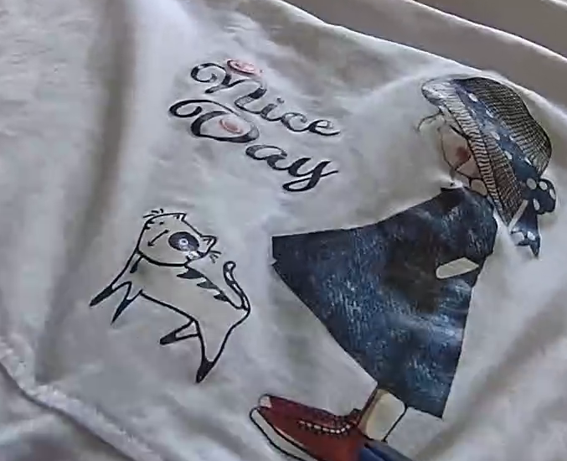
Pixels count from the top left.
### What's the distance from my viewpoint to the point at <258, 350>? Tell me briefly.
The camera is separated from the point at <258, 350> by 170 mm.

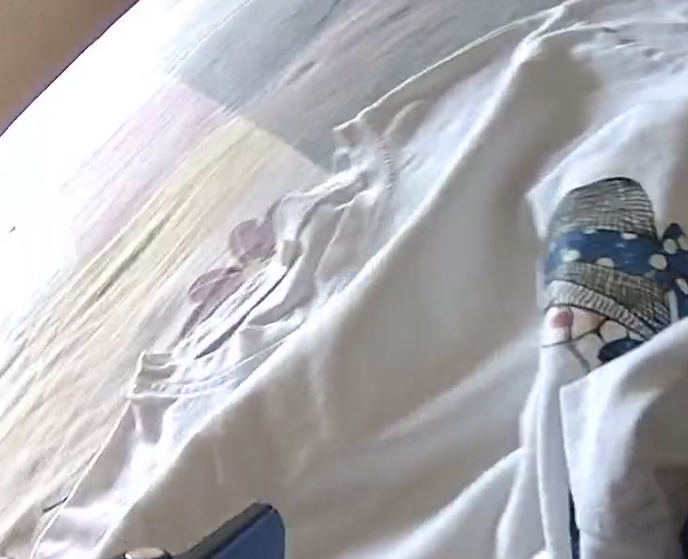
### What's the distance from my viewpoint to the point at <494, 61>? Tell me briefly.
The camera is separated from the point at <494, 61> by 374 mm.

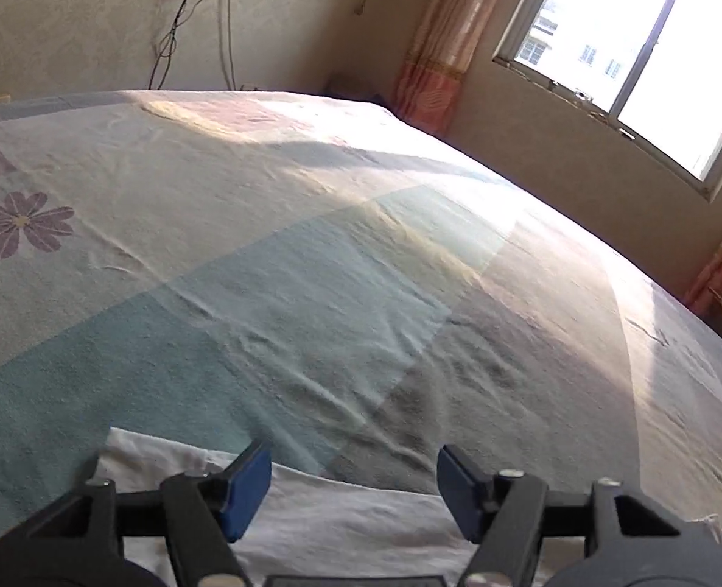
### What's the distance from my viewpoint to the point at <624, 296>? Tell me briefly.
The camera is separated from the point at <624, 296> by 823 mm.

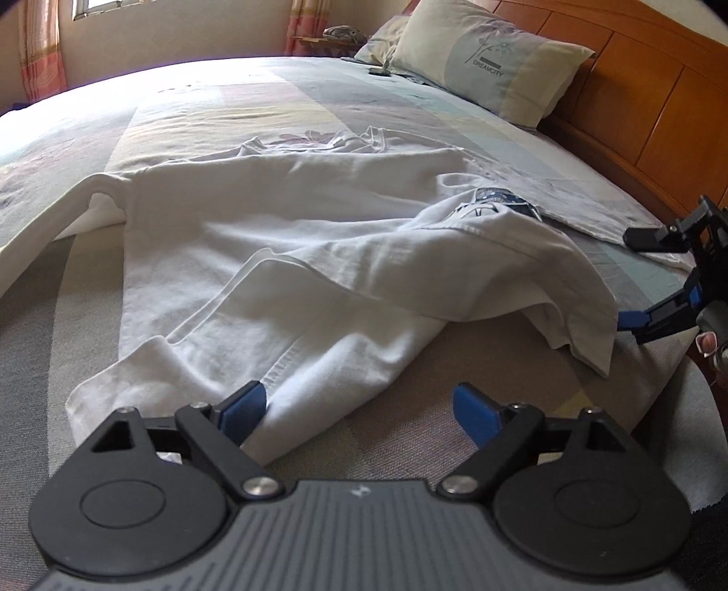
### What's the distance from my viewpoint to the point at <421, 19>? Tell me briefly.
The camera is separated from the point at <421, 19> by 841 mm.

